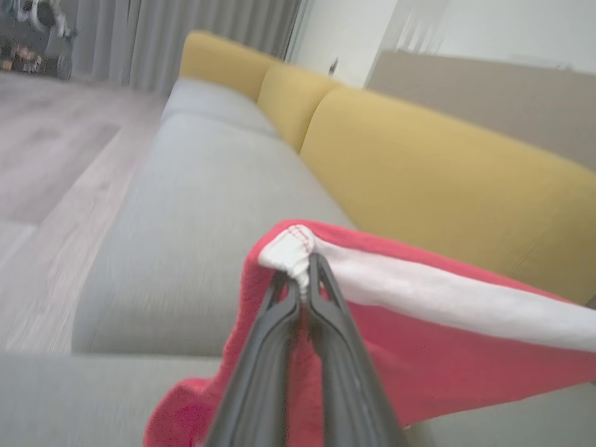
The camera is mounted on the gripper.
How far away from the viewer does the point at (558, 420) sit? Tell me briefly.
=> 37.7cm from the camera.
Between the point at (558, 420) and the point at (25, 74), how far is it? Tell me briefly.
=> Close to 330.0cm.
Depth comparison between the point at (542, 27) and the point at (197, 290): which is farther? Tell me briefly.
=> The point at (542, 27) is further.
